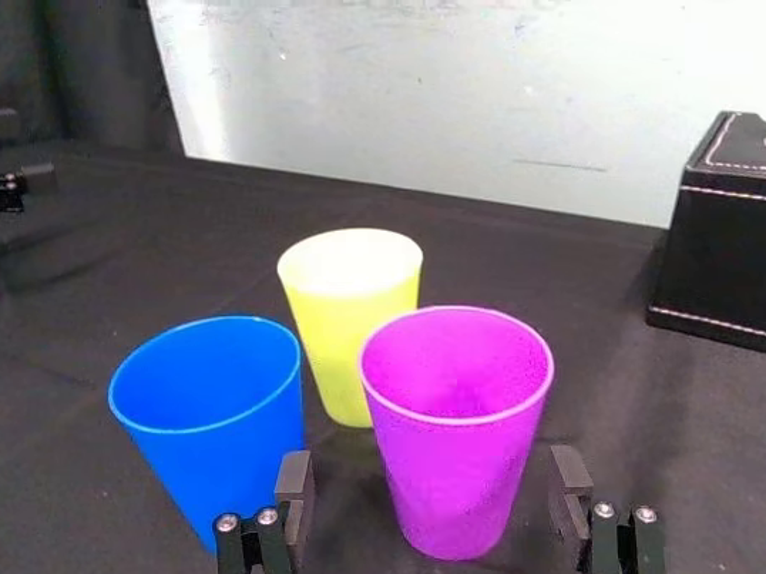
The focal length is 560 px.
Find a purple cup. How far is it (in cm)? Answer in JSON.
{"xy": [457, 426], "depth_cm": 15.9}
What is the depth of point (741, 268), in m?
0.289
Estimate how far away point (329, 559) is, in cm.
21.9
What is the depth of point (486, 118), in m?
0.732
